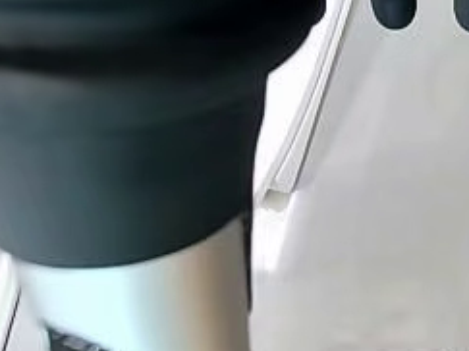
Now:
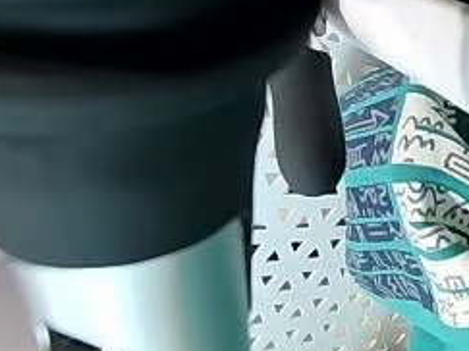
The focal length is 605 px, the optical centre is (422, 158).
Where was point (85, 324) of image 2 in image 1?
on the gripper
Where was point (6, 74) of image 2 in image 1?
on the gripper
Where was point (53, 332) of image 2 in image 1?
on the gripper
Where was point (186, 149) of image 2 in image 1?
on the gripper
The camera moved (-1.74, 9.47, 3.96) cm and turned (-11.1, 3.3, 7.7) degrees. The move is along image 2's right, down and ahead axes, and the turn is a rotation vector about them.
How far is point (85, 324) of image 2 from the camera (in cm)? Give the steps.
Same point in image 1: it moves with the camera, so can't triangulate
Depth by eye: about 6.8 cm
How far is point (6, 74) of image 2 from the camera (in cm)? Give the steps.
Same point in image 1: it moves with the camera, so can't triangulate
Depth by eye: about 5.1 cm
